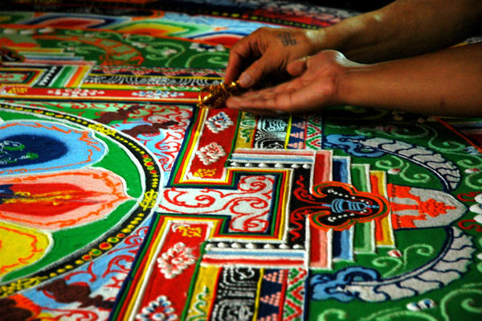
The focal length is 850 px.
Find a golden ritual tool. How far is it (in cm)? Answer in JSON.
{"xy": [217, 94], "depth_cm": 113.5}
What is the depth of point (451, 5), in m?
1.144
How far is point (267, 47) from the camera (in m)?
1.147
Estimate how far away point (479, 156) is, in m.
1.028
